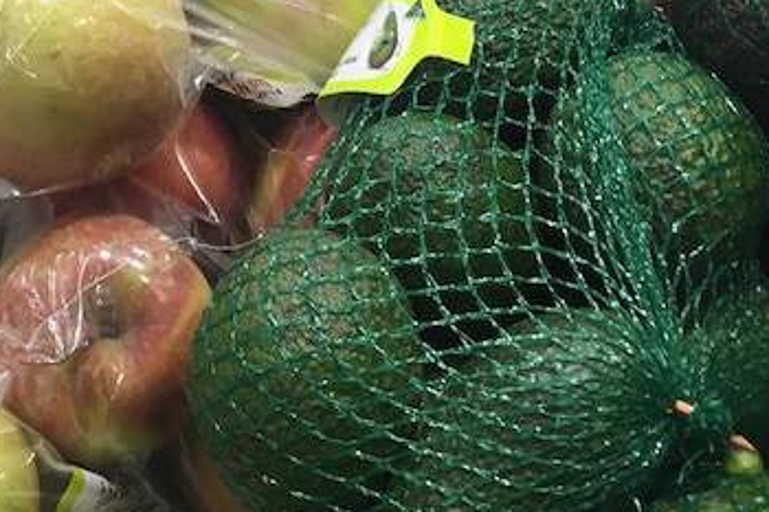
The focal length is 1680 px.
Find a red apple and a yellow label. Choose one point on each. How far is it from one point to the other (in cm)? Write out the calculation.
Red apple: pixel (97, 337), depth: about 43.5 cm
Yellow label: pixel (400, 40), depth: about 42.9 cm
Offset across the image: about 10.9 cm
Depth offset = 43.5 - 42.9 = 0.6 cm
Total distance = sqrt(offset across the image^2 + depth offset^2) = sqrt(10.9^2 + 0.6^2) = 10.9 cm
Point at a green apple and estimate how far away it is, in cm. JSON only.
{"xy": [49, 56], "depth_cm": 44.2}
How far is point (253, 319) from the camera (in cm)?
38.4
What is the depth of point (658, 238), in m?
0.388
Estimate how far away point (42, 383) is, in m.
0.433
